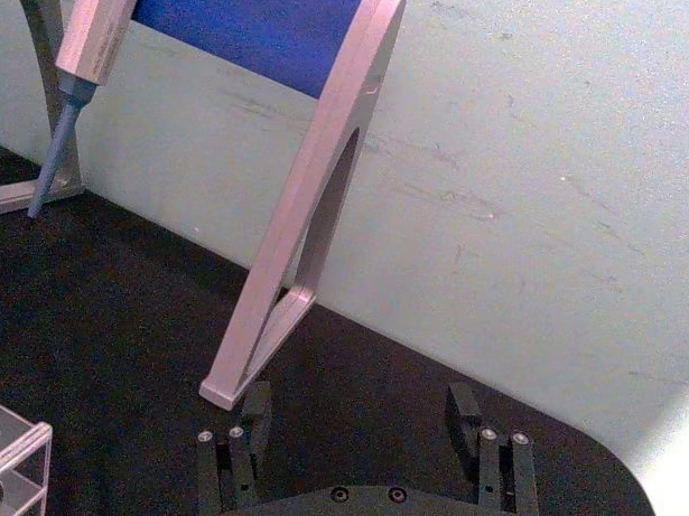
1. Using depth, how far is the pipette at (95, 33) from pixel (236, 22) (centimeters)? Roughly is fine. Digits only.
8
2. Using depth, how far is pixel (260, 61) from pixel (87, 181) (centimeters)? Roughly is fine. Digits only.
32
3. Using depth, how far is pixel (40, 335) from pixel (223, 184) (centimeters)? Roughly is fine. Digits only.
21
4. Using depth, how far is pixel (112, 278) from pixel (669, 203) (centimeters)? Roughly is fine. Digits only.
45
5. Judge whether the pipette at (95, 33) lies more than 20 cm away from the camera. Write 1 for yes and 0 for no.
1
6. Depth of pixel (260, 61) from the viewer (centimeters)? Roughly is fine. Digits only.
26
